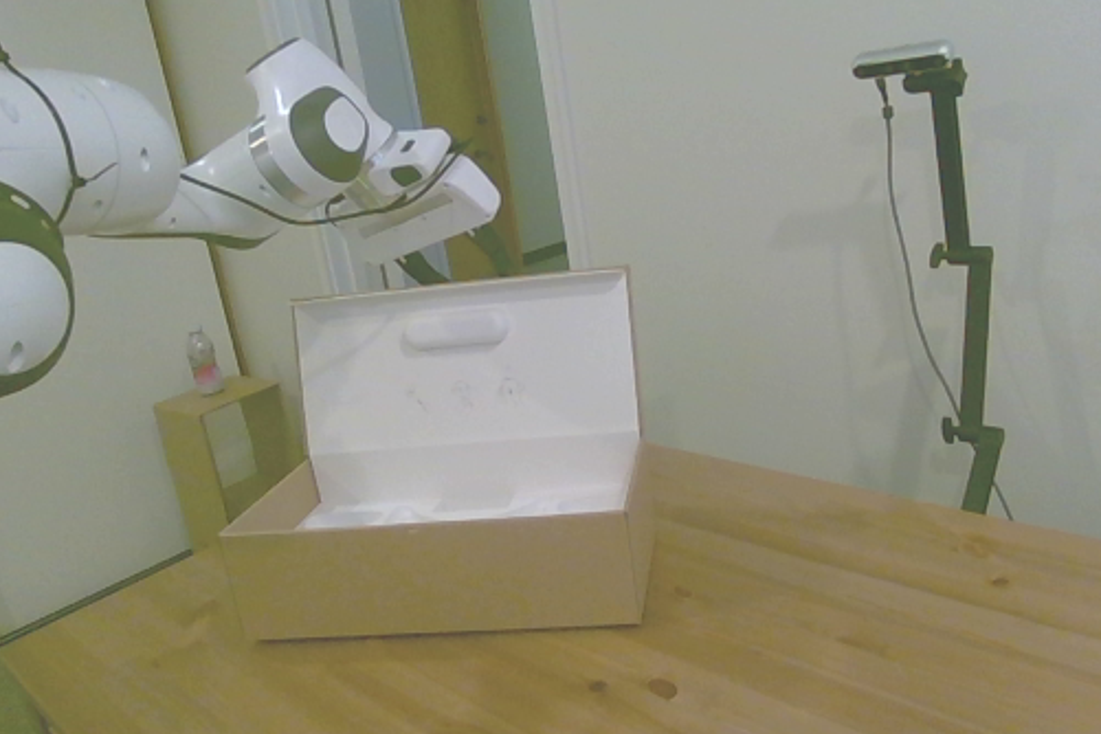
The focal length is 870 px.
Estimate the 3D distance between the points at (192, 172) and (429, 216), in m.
0.23
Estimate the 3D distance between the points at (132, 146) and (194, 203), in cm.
21.3
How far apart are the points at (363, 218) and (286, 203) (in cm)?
16.1
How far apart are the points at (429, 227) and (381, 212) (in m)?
0.05
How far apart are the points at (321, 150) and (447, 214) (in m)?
0.18
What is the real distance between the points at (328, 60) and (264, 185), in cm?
15.4
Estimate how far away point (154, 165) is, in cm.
59.1
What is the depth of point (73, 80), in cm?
56.3
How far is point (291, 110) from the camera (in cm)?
77.5
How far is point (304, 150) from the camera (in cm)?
76.9
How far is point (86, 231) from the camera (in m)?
0.58
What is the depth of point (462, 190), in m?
0.89
